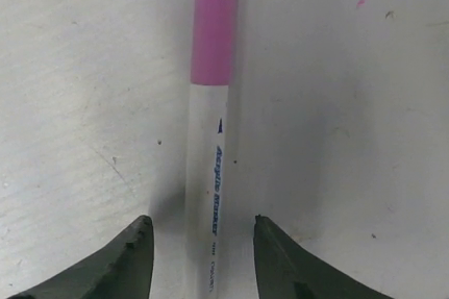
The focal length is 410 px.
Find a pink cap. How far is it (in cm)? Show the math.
Location: (214, 27)
Edges: (194, 32), (234, 34)
Size in the image = √((234 − 194)² + (34 − 32)²) = 40 px
Actual size ≈ 1.3 cm
Depth = focal length × actual size ÷ size in the image = 410 × 1.3 ÷ 40 = 13.3 cm
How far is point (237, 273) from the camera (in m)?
0.16
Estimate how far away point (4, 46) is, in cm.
13.9
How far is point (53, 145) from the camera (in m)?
0.15
